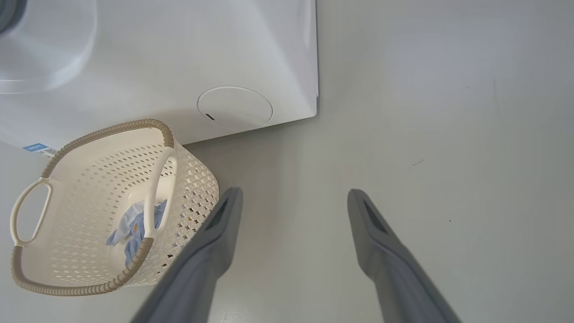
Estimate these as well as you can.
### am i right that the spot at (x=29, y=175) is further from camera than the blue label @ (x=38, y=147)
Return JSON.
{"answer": true}

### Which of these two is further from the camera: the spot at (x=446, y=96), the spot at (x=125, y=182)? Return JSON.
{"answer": "spot at (x=125, y=182)"}

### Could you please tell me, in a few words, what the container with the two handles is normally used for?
Holding or carrying laundry

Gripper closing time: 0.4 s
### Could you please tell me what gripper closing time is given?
The gripper closing time given is 0.4 s.

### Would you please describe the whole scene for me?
A cream basket with a tan rim stands on a smooth grey floor, with some bluish cloth inside it. Behind it is a white appliance that looks like a front-loading washing machine. Two dark gripper fingers reach into view from the bottom of the photo.

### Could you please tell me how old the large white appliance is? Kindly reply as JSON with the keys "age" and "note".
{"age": null, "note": "The photo does not show how old the appliance is, so I can't tell."}

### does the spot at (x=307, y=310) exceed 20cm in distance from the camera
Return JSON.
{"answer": true}

